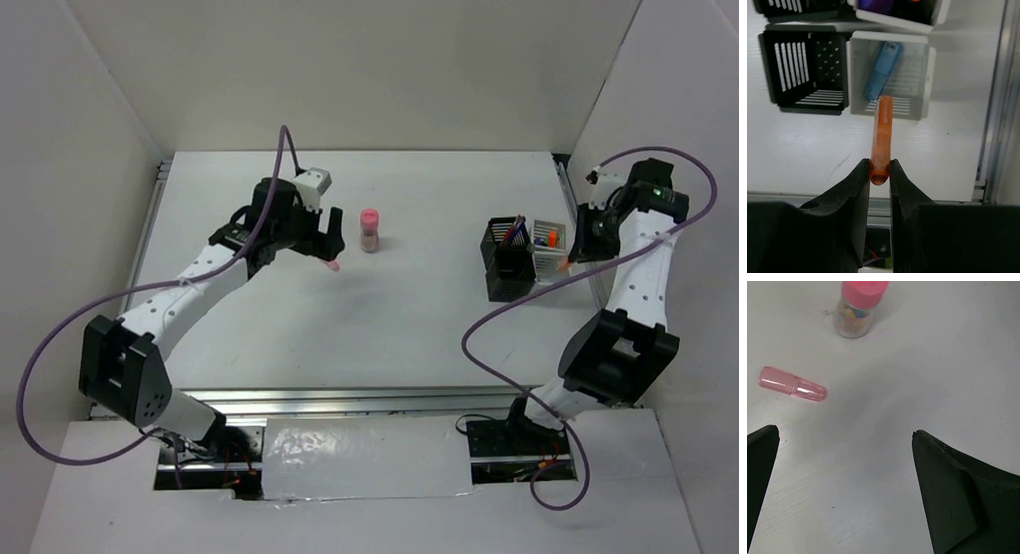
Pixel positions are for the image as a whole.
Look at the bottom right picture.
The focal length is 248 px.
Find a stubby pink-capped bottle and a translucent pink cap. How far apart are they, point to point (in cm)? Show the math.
Stubby pink-capped bottle: pixel (861, 297), depth ≈ 22.4 cm
Translucent pink cap: pixel (792, 385), depth ≈ 31.4 cm
Difference across the image ≈ 11.2 cm
Depth difference = 31.4 - 22.4 = 9.0 cm
Total distance = √(difference across the image² + depth difference²) = √(11.2² + 9.0²) = 14.4 cm
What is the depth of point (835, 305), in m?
0.34
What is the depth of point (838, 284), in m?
0.34
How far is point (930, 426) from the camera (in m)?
0.35
